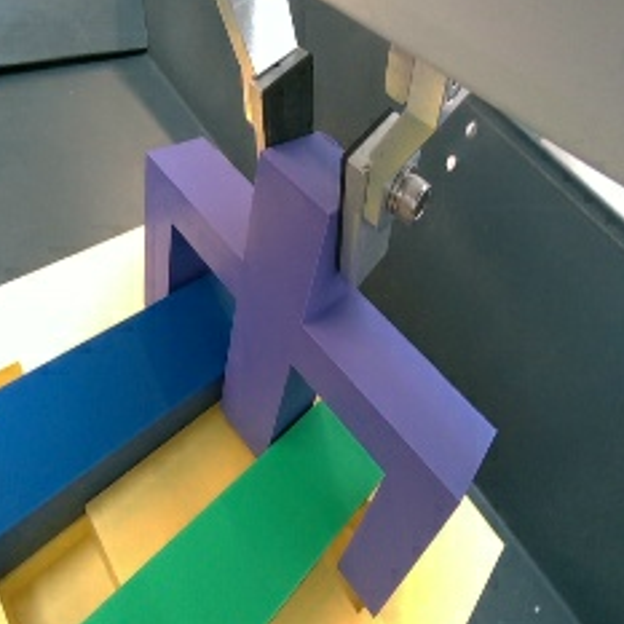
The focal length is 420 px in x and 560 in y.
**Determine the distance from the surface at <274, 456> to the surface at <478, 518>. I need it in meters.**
0.117 meters

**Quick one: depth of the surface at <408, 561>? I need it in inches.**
5.7 inches

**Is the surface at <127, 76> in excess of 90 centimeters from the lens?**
nope

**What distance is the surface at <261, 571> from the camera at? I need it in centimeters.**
14.8 centimeters

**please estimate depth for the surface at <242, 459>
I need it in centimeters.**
19.4 centimeters

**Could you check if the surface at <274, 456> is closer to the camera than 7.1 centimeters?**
nope

